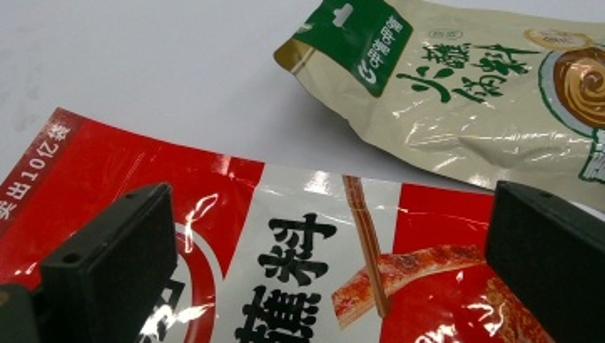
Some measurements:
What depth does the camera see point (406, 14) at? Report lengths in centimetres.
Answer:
21.5
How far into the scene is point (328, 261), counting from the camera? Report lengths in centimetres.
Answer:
12.7
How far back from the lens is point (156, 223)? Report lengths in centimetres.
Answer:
8.1
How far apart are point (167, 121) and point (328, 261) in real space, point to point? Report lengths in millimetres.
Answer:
114
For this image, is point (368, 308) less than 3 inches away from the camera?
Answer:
nope
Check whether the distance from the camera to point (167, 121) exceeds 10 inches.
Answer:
nope
